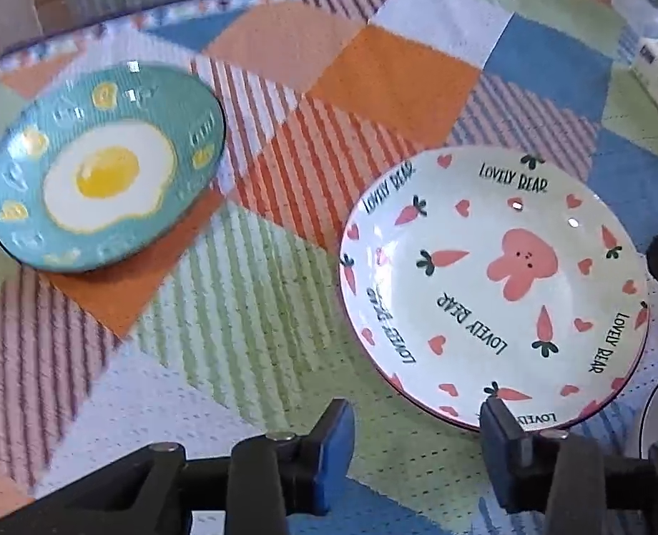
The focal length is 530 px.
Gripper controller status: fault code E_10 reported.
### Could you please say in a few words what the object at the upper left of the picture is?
A teal plate with a fried-egg design

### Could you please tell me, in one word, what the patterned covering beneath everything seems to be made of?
Fabric

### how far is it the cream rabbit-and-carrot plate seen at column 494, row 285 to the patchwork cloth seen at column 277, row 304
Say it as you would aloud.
six inches

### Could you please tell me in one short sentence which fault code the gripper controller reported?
The gripper controller reported fault code E_10.

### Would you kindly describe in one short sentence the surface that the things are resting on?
They are resting on a colourful patchwork-patterned cloth.

